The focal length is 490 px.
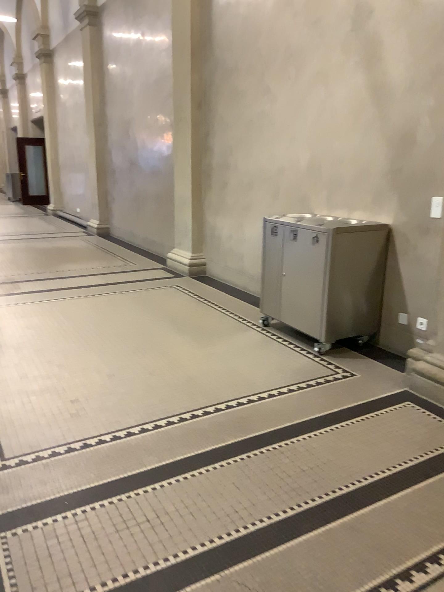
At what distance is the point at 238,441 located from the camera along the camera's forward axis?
2662 millimetres

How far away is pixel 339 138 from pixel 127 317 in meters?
2.52

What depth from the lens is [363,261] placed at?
4.03m

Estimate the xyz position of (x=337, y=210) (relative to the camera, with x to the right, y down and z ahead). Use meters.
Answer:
(1.03, -0.70, 4.34)

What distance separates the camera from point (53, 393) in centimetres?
318

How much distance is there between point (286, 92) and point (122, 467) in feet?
12.5

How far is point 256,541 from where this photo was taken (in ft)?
6.42

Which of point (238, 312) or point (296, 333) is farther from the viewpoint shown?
point (238, 312)

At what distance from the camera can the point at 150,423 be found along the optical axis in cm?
284

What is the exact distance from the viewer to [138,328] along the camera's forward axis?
4.42 metres

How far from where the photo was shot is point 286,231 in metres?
4.17

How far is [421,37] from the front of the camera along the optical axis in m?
3.43

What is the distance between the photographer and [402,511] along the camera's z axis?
2.14 meters

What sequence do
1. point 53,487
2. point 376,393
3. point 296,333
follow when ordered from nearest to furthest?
point 53,487
point 376,393
point 296,333

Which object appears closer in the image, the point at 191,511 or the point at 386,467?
the point at 191,511

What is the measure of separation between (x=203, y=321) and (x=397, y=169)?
2132 millimetres

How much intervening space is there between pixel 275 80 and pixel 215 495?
4.03 metres

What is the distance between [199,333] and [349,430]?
1.83 m

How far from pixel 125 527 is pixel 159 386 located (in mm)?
1326

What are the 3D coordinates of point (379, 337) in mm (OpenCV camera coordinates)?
(1320, 402, 4105)

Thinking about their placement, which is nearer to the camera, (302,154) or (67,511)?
(67,511)

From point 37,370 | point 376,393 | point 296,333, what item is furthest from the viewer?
point 296,333

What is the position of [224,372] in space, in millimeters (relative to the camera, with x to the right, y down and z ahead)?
(23, 595, 3531)
